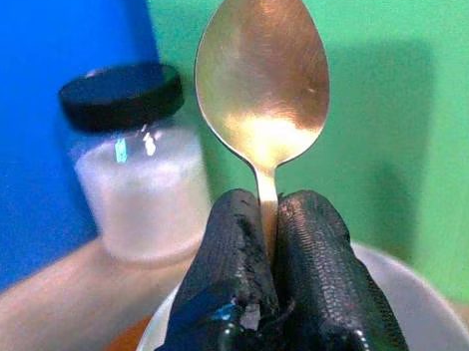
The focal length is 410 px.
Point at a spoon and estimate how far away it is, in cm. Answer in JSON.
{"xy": [262, 63], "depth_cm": 11.6}
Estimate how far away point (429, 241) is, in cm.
26.6
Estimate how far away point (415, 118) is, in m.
0.233
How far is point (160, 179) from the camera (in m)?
0.309
